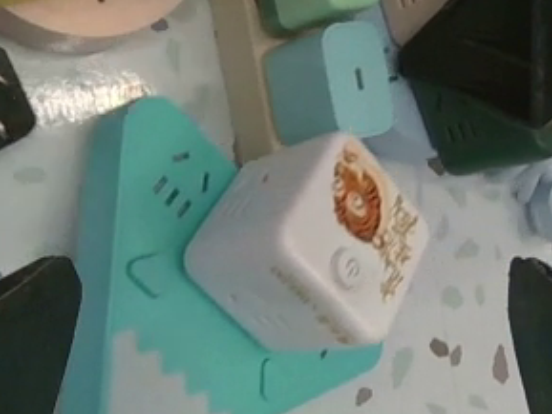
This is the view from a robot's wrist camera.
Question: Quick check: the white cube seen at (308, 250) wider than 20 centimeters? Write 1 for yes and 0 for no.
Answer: 0

